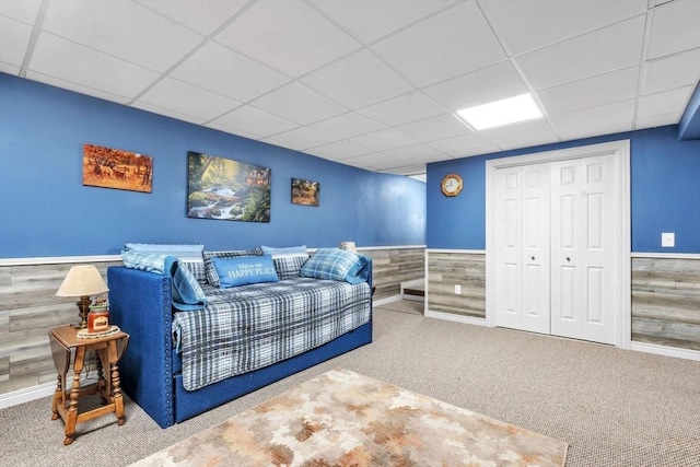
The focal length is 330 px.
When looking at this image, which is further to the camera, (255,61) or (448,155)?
(448,155)

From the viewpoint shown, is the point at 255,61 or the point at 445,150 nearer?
the point at 255,61

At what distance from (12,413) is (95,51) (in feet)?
8.00

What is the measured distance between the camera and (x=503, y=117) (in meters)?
3.15

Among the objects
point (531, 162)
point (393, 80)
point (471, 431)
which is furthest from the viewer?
point (531, 162)

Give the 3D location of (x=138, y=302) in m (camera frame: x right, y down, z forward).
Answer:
(-1.42, 0.46, 2.20)

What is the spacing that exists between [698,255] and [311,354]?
151 inches

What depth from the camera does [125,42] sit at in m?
1.94

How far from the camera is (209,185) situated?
3.46 metres

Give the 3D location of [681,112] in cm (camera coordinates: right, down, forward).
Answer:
(301, -110, 297)

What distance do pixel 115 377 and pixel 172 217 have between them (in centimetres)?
160

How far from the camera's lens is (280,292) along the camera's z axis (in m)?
2.81

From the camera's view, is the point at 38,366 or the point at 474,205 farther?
the point at 474,205

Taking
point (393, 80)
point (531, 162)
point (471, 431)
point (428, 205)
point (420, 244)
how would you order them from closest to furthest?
point (471, 431) < point (393, 80) < point (531, 162) < point (428, 205) < point (420, 244)

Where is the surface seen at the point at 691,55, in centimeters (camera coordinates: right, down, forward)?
(211, -110, 203)

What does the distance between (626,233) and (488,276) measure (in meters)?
1.54

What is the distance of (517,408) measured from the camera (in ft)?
7.39

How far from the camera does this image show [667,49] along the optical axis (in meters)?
1.96

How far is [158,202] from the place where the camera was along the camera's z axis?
3.10 m

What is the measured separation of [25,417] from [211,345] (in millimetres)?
1299

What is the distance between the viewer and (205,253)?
3332mm

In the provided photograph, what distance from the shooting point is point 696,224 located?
3225mm

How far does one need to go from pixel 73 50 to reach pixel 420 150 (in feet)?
11.5
